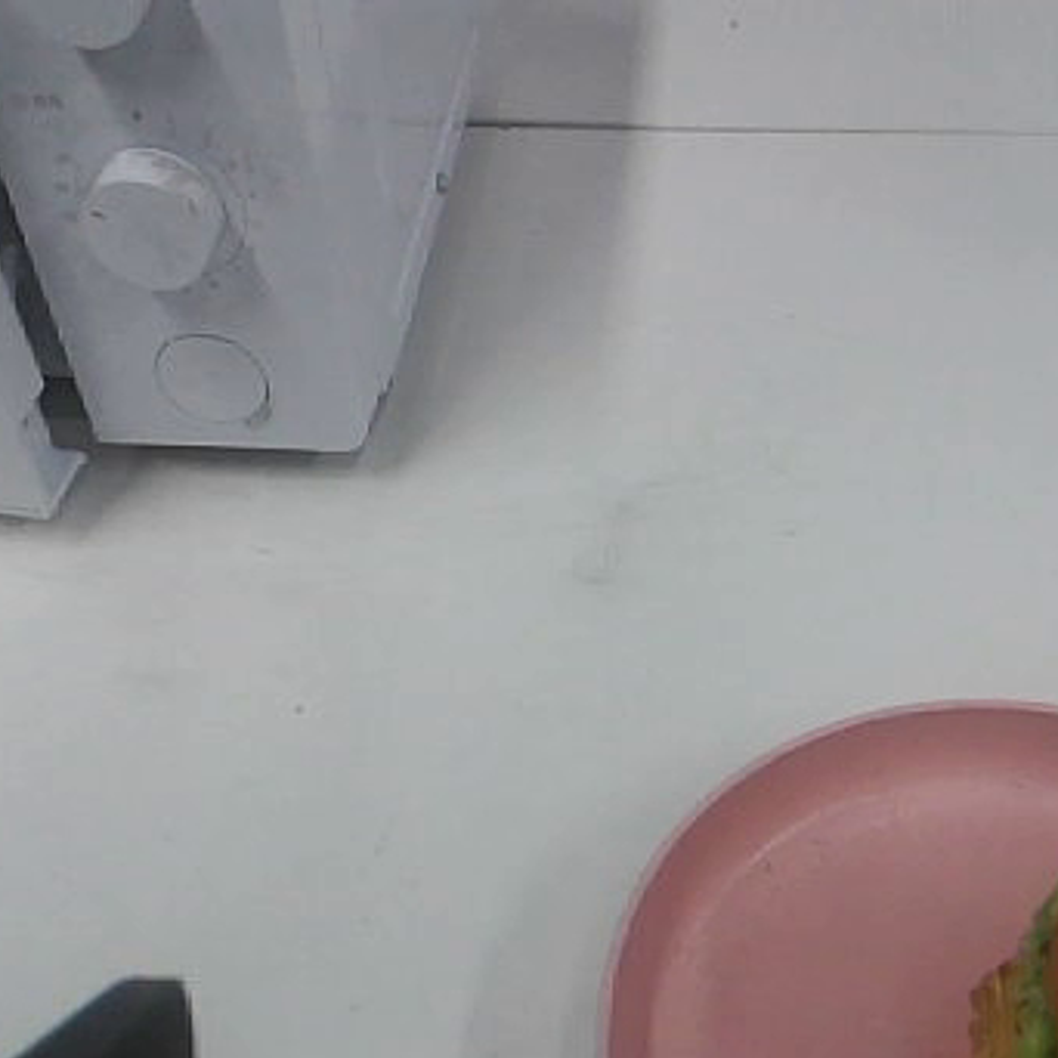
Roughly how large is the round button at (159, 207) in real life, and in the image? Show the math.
Actual span ≈ 3.9 cm
Edge pixels: (124, 278), (184, 159)
Apparent span = √((184 − 124)² + (278 − 159)²) = 133 px
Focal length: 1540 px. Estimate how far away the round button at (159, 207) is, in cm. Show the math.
Distance from the camera = focal length × actual span / apparent span = 1540 × 3.9 / 133 = 45.2 cm
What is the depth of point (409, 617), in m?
0.494
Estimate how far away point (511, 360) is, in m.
0.585
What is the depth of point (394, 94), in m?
0.536
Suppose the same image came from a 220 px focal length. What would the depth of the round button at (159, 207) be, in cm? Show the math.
Distance from the camera = focal length × actual span / apparent span = 220 × 3.9 / 133 = 6.5 cm
